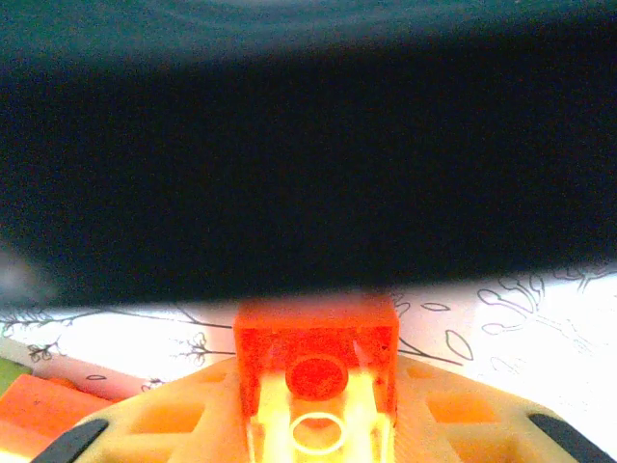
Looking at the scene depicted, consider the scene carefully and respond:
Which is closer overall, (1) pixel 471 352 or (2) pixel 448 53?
(2) pixel 448 53

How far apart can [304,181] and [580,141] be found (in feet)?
0.18

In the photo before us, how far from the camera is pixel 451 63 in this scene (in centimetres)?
6.8

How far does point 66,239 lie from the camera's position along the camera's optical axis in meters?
0.08

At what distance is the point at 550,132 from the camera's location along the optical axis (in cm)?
7.3

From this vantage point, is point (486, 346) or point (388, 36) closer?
point (388, 36)

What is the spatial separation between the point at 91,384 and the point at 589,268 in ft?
0.40

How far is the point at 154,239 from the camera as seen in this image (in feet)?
0.26

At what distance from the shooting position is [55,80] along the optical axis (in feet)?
0.23

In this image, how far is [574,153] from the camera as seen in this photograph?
74 millimetres

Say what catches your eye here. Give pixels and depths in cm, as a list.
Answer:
- small orange plastic brick [315, 352]: 6.8 cm

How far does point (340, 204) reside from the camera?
7.8 cm

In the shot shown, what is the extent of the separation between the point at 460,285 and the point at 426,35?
52 mm

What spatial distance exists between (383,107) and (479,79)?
1.8cm

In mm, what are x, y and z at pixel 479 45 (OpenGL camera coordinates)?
(30, 33, -67)

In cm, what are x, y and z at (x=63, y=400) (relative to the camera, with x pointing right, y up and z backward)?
(-5.8, -4.0, -8.7)

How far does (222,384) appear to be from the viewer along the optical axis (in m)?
0.07

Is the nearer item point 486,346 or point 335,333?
point 335,333
